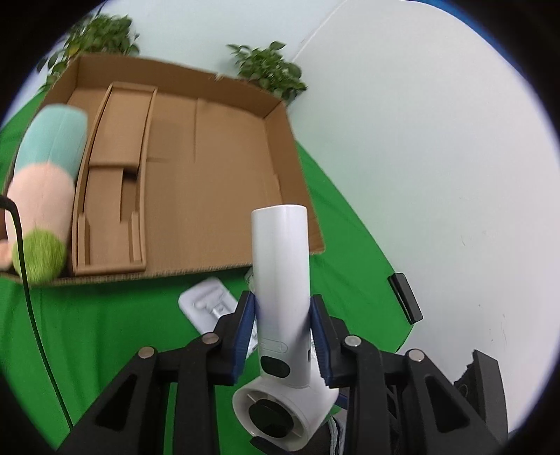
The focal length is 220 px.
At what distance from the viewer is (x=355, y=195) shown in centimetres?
69.3

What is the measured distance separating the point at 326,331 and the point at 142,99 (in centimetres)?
35.2

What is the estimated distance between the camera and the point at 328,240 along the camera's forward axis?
0.488m

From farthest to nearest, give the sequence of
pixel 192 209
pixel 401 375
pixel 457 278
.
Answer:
pixel 457 278 → pixel 192 209 → pixel 401 375

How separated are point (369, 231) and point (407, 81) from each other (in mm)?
551

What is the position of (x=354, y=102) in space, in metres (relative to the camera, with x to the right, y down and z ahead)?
(0.275, -0.512, 0.642)

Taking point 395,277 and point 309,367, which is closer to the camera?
point 309,367

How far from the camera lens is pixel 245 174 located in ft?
1.178

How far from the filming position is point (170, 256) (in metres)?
0.235

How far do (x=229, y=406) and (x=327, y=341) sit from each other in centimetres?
19.6

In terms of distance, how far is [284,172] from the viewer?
37.6cm

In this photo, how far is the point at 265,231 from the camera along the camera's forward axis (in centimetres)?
10.8

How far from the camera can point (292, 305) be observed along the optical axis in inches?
4.10

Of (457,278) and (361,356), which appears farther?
(457,278)

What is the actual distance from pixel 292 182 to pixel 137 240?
0.862 ft

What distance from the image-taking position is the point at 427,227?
513mm

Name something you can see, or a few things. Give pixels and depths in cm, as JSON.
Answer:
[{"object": "white moulded tray", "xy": [207, 301], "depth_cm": 24.9}, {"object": "white wall", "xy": [438, 158], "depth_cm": 45.9}, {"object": "green counter", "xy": [116, 315], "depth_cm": 17.4}, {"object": "cardboard insert", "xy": [112, 182], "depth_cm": 18.7}, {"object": "small black block", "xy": [406, 298], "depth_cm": 50.3}, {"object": "open cardboard box", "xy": [280, 140], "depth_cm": 38.5}]

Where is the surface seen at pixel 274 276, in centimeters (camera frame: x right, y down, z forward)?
(-0.3, 1.8, 10.6)
